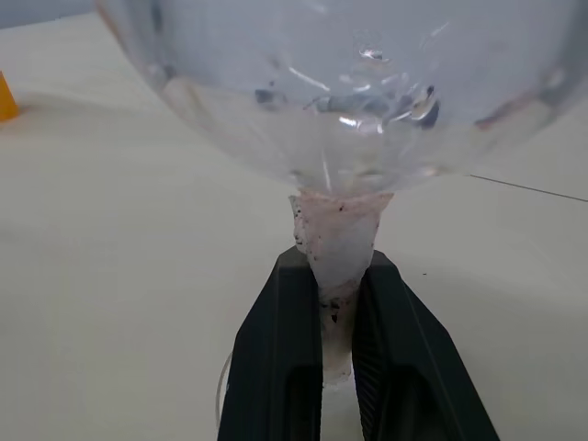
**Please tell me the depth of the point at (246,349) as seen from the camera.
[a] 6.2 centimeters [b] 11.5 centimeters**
a

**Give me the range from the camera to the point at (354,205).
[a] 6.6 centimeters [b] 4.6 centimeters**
a

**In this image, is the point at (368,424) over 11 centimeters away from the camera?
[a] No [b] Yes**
a

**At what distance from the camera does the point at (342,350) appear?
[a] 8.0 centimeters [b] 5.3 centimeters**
a

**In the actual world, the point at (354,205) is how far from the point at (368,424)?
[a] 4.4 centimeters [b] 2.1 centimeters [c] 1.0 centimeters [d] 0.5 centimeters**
a

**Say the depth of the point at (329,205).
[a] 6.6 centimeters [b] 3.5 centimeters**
a

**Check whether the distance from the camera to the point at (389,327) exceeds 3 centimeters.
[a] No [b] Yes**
b

